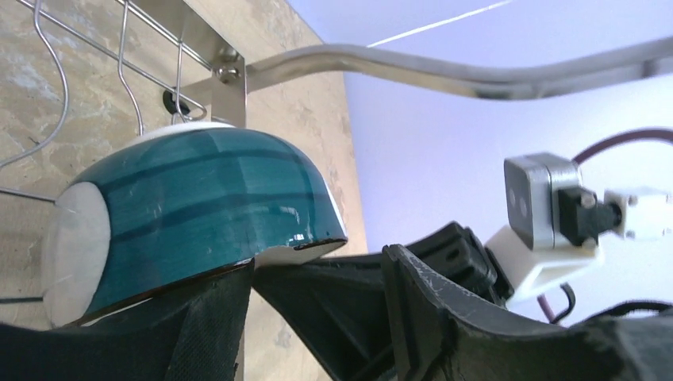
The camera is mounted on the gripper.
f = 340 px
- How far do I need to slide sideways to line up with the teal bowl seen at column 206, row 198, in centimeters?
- 3.5 cm left
